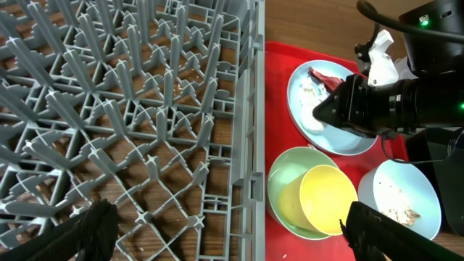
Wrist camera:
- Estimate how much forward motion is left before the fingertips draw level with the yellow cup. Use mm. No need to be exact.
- 177 millimeters or so.
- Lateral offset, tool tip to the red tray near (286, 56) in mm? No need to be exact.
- Estimate: 102 millimeters right.
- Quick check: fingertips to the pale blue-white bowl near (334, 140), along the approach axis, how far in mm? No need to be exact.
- It's 282 millimeters.
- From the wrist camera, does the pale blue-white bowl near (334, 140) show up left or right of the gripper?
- My answer: right.
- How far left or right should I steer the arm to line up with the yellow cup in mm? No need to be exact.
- Just about 115 millimeters right.
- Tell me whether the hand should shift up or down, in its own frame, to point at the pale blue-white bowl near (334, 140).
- Go down.
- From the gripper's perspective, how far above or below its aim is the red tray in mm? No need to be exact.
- A correction of 2 millimeters up.
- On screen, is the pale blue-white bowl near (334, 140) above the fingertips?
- Yes.
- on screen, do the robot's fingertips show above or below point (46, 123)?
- In the 2D image, the robot's fingertips are below point (46, 123).
